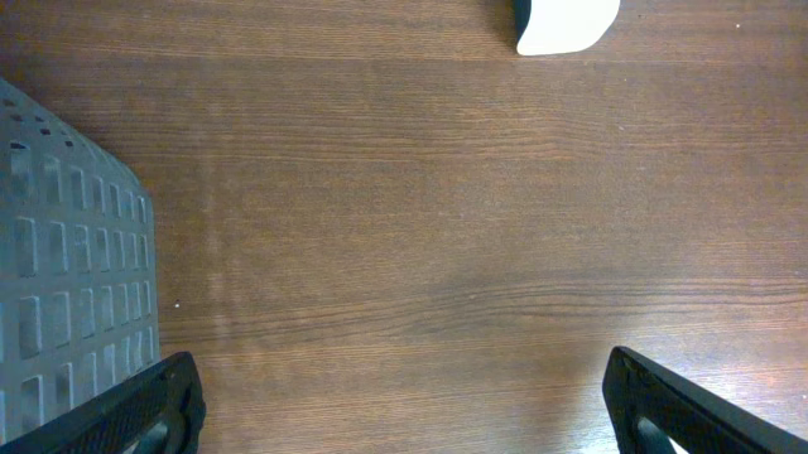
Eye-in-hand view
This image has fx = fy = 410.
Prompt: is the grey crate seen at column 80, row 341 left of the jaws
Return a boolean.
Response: true

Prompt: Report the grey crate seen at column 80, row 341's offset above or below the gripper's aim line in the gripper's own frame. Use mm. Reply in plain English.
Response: The up/down move of the end effector in its own frame that lines it up with the grey crate seen at column 80, row 341 is 86 millimeters down.

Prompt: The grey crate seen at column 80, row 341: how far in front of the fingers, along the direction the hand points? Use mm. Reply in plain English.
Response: In the gripper's forward direction, the gap from the tips to the grey crate seen at column 80, row 341 measures 106 millimeters.

